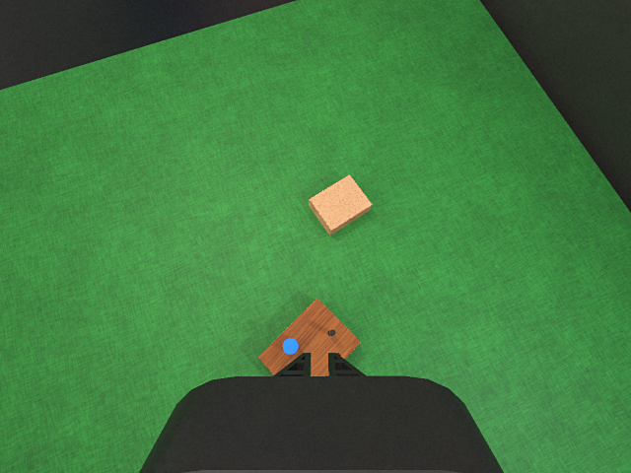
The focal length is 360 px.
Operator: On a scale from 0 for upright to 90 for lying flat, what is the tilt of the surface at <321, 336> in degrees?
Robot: 90 degrees
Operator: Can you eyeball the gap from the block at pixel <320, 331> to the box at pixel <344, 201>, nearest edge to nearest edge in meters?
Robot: 0.088 m
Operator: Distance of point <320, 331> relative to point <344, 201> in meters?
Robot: 0.169 m
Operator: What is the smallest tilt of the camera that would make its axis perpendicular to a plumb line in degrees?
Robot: 74 degrees
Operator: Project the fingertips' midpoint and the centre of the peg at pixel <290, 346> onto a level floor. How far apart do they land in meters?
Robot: 0.020 m
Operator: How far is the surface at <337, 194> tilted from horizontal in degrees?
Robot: 0 degrees
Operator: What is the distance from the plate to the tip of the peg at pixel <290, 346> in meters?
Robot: 0.028 m
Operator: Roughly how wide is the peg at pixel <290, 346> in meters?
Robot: 0.017 m
